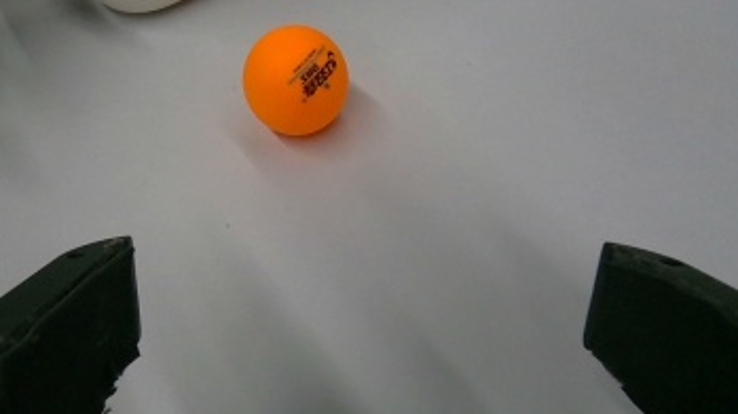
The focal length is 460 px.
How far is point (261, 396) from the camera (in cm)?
13.4
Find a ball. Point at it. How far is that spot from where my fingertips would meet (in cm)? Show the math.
Where the fingertips would meet: pixel (350, 244), depth ≈ 11.2 cm
Ball: pixel (294, 68), depth ≈ 15.7 cm
Ahead = object depth − fingertip depth = 15.7 − 11.2 = 4.5 cm
Right of the fingertips ≈ -1.5 cm
Down from the fingertips ≈ -5.7 cm
Total distance = √(ahead² + right² + down²) = √(4.5² + (-1.5)² + (-5.7)²) = 7.4 cm
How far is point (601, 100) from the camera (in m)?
0.180
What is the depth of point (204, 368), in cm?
14.0
